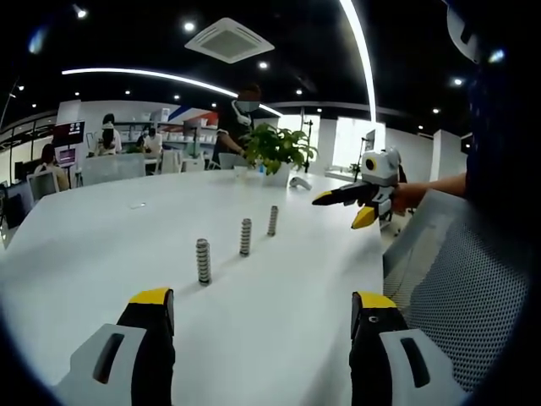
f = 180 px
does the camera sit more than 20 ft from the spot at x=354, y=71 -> No
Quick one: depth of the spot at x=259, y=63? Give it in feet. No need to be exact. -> 9
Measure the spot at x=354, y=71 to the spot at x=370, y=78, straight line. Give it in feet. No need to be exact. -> 2
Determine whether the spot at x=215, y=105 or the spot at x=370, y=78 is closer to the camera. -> spot at x=370, y=78
